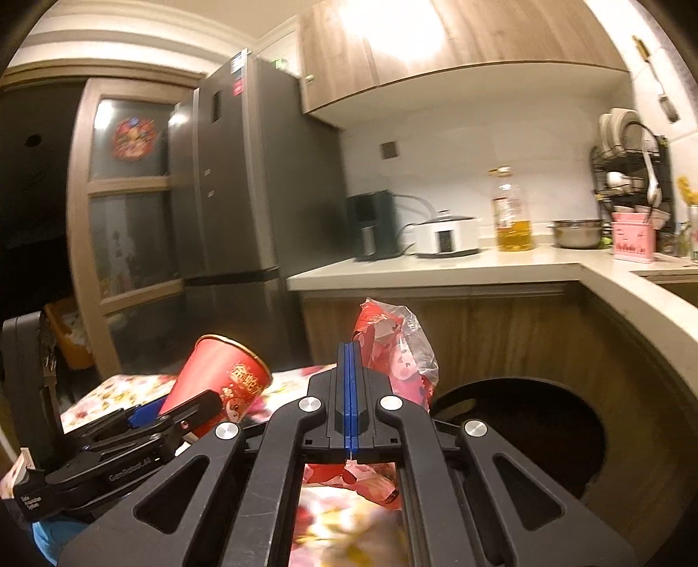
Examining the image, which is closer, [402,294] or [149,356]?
[402,294]

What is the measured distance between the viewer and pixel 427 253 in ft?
3.255

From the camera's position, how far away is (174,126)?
1065 mm

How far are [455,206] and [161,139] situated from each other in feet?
5.583

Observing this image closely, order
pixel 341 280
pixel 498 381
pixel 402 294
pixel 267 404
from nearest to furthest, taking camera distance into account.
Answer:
pixel 498 381 < pixel 267 404 < pixel 402 294 < pixel 341 280

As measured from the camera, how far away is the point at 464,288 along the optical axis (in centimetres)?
72.5

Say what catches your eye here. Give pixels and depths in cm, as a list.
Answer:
- cup [227,384]: 17.8 cm
- wrapper [392,344]: 14.0 cm
- fridge [244,174]: 85.6 cm
- oil bottle [513,214]: 87.2 cm
- counter [436,271]: 74.1 cm
- black round bin [506,383]: 29.5 cm

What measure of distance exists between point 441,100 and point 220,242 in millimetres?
1191

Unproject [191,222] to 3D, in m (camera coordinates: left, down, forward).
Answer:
(0.732, -0.296, 1.091)

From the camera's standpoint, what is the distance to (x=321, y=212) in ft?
3.966

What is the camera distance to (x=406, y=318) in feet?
0.499

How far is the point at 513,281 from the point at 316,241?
0.815m

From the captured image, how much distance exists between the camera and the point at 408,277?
0.789 metres

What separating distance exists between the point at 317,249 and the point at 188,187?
70.4cm

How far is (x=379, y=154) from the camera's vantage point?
1301 millimetres

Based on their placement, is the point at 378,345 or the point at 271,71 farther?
the point at 271,71

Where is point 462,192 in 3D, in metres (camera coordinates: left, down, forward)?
(-0.544, -0.441, 1.144)

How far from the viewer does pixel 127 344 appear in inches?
40.11
